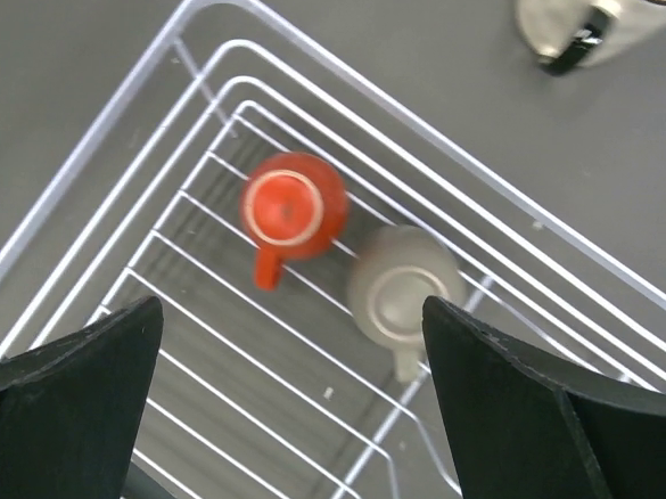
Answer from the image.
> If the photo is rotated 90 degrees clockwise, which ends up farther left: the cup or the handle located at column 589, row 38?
the cup
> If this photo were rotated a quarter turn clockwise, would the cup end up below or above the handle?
above
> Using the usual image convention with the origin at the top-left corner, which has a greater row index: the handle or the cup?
the cup
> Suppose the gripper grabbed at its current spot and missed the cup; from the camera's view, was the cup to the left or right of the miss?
right
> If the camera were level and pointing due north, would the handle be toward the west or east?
east
